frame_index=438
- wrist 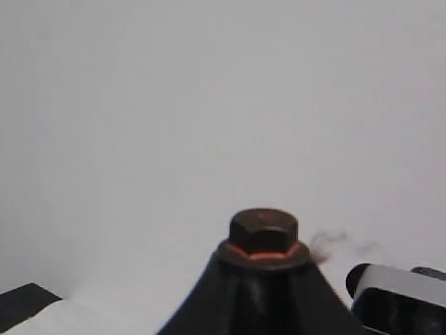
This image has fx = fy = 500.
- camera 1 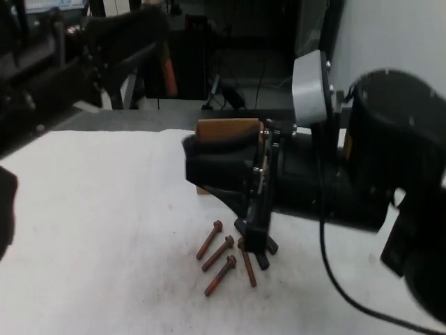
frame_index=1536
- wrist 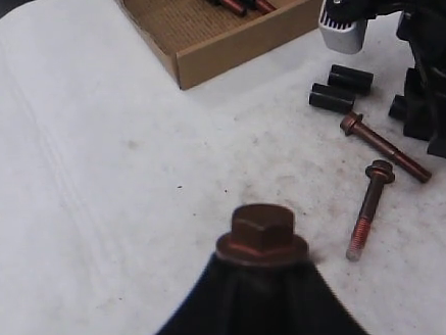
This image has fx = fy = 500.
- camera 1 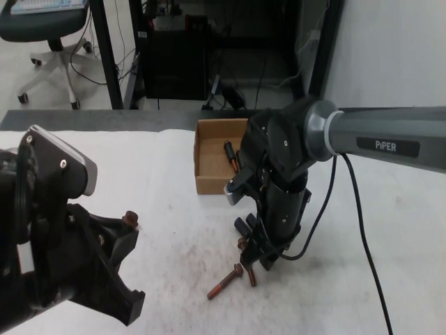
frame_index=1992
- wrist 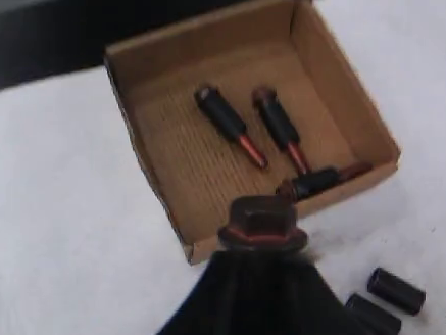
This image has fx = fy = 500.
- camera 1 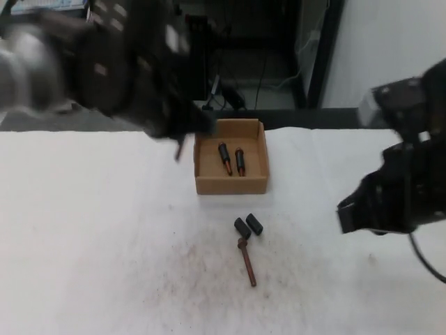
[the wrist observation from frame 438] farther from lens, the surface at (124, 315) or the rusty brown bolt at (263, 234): The surface at (124, 315).
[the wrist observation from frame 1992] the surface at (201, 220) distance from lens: 13.7 inches.
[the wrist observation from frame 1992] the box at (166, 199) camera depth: 13.8 inches.
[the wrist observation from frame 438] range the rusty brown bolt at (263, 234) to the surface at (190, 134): 24.2 inches.
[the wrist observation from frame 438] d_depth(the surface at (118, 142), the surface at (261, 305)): 25.8 inches.
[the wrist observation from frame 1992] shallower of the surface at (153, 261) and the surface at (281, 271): The surface at (281, 271).
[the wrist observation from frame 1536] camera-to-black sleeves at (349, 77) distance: 15.4 inches.
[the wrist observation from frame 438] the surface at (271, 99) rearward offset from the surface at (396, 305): 17.3 inches.
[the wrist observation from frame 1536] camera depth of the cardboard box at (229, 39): 15.5 inches.
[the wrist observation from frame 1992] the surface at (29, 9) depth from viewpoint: 16.2 inches.
